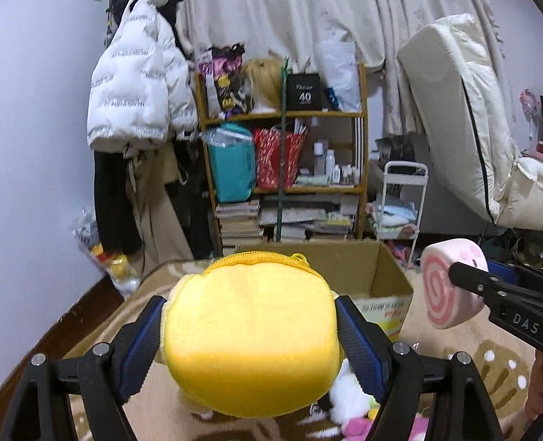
Find which of the roll at column 447, row 288 and the open cardboard box at column 384, row 276 lies farther from the camera.
=> open cardboard box
Find which of the small white cart at column 402, row 179 and the point at column 343, row 213 lies farther from the camera.
=> point at column 343, row 213
Find which of the point at column 263, row 97 and the hanging white jacket at column 136, row 95 lies farther from the camera.
=> point at column 263, row 97
Find which of the cluttered wooden shelf at column 286, row 150 and the round yellow plush pouch at column 254, row 339 lies farther from the camera.
=> cluttered wooden shelf
Find which of the point at column 231, row 299 and the point at column 64, row 98 lies farther from the camera.
=> point at column 64, row 98
Find which of the point at column 237, row 317 and the point at column 428, row 277 lies farther from the camera.
=> point at column 428, row 277
Give the depth of the point at column 236, row 74 relative to the camera. Use inches. Roughly is fine. Digits only.
=> 35
Give me the direct distance from the hanging white jacket at column 136, row 95 to the point at column 343, row 213. Use inches. Roughly is fine. Digits only.
=> 39
